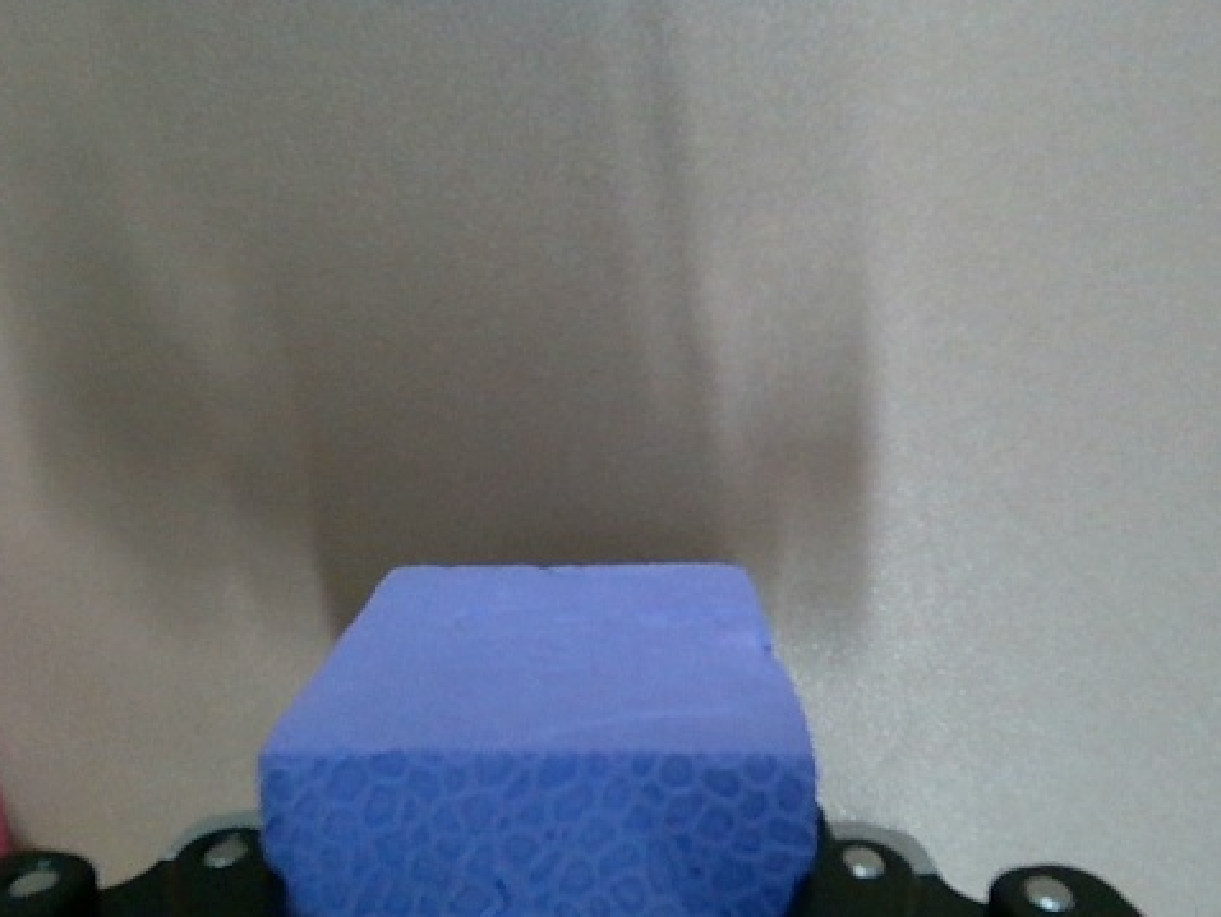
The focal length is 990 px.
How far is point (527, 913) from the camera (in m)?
0.105
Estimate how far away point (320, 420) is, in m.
0.171
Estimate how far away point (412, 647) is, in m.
0.130
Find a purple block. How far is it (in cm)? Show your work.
Pixel: (537, 782)
Edges: (261, 794), (813, 794)
Span in the image = 813 - 261 = 552 px
True span ≈ 5.8 cm
Depth = focal length · true span / span in the image = 990 · 5.8 / 552 = 10.4 cm
